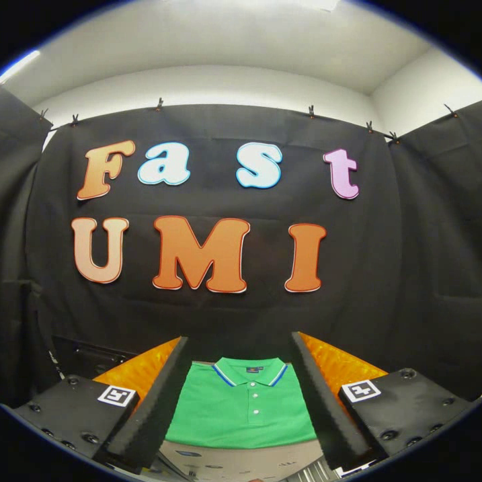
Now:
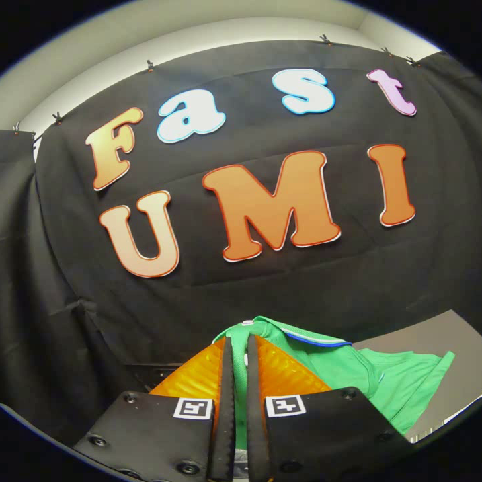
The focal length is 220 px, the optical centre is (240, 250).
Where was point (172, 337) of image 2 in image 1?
[92, 337]
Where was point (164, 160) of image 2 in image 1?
[134, 195]
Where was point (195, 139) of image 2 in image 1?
[162, 186]
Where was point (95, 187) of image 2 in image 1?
[78, 196]
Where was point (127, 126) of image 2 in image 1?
[119, 155]
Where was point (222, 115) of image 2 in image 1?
[187, 173]
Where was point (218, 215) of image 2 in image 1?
[158, 250]
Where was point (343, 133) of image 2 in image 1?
[274, 209]
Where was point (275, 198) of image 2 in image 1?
[202, 250]
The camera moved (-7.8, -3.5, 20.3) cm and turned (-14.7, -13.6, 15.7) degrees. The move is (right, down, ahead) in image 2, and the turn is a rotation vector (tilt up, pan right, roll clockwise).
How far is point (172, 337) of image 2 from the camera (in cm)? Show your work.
Match in image 1: (92, 337)
Lens distortion: too large to triangulate
Depth ≈ 83.9 cm
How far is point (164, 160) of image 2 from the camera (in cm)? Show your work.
Match in image 1: (134, 195)
Lens distortion: too large to triangulate
Depth ≈ 65.1 cm
